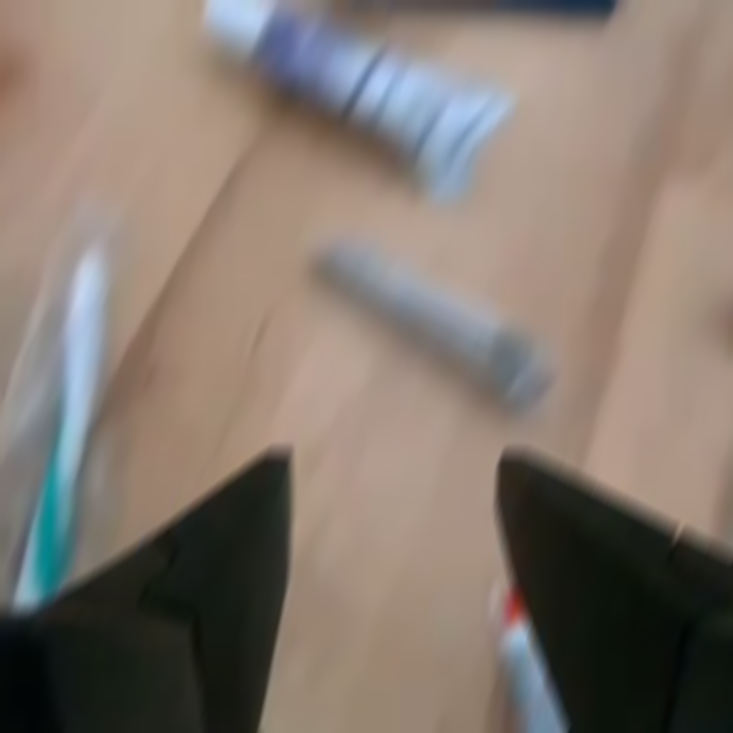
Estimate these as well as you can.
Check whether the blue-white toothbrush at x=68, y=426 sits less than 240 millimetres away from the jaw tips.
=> yes
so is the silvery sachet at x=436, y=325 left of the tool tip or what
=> no
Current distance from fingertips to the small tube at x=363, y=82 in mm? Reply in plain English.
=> The fingertips are 141 millimetres from the small tube at x=363, y=82.
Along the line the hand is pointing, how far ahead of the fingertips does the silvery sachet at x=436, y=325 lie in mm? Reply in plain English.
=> About 92 millimetres, forward only.
